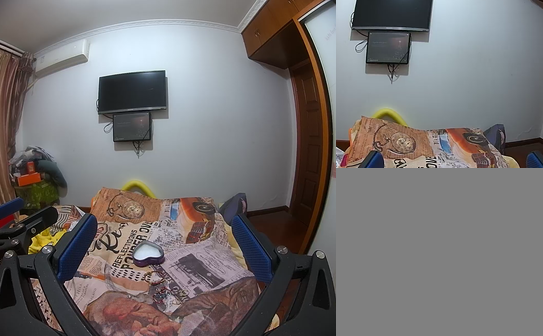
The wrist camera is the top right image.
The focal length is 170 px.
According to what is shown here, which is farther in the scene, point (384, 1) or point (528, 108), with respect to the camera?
point (528, 108)

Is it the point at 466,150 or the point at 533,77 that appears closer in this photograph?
the point at 466,150

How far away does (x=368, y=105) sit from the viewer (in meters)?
1.536

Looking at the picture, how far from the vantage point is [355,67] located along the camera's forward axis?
4.838 feet

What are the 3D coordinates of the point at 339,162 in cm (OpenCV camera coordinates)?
(-48.8, 35.2, 65.2)

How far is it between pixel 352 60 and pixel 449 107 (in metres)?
1.076

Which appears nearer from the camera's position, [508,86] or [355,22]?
[355,22]

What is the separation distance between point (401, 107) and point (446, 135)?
2.465 ft

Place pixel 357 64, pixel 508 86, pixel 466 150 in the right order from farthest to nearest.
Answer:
pixel 508 86, pixel 357 64, pixel 466 150

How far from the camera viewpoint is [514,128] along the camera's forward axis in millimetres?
1962

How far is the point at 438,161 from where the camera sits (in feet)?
1.947

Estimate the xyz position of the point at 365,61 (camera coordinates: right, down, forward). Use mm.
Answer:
(-665, -217, 1433)

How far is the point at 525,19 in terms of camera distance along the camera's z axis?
1836 mm

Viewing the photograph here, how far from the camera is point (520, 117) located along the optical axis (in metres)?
1.966

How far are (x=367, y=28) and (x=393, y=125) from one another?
97.0cm

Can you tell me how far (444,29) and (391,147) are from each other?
1263mm

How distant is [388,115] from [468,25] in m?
1.202

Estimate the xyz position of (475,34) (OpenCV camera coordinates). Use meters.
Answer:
(0.369, -0.532, 1.709)

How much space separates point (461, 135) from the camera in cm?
96.2

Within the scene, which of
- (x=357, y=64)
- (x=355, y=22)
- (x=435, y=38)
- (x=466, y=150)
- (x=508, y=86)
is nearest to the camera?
(x=466, y=150)

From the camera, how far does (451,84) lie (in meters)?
1.704

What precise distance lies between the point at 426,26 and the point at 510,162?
131.3cm

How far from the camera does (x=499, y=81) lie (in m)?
1.831
